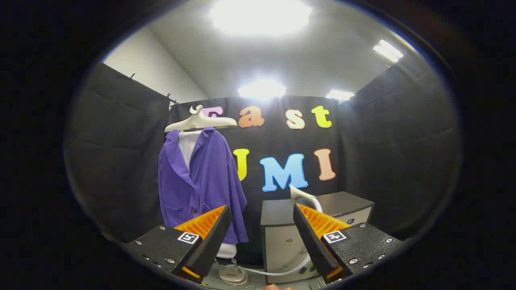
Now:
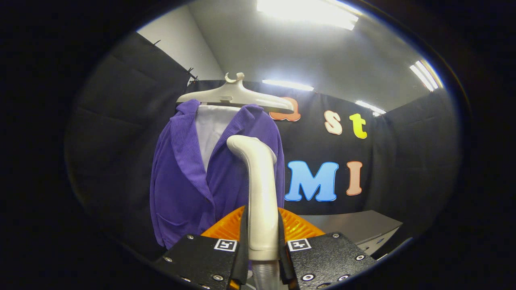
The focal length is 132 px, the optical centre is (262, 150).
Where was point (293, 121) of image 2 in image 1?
[258, 125]
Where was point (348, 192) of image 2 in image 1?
[321, 178]
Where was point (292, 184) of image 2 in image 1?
[266, 177]
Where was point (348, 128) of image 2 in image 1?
[312, 121]
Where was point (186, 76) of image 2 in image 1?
[166, 101]
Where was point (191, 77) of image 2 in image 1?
[171, 102]
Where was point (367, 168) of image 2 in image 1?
[337, 153]
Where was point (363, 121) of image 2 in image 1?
[326, 111]
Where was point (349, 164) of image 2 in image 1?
[316, 152]
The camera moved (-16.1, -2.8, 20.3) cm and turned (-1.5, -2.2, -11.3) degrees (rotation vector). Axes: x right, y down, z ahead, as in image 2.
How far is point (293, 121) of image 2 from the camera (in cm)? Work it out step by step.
Match in image 1: (258, 125)
Lens distortion: too large to triangulate
Depth by eye ≈ 91.1 cm
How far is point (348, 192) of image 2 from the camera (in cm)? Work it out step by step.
Match in image 1: (321, 178)
Lens distortion: too large to triangulate
Depth by eye ≈ 75.4 cm
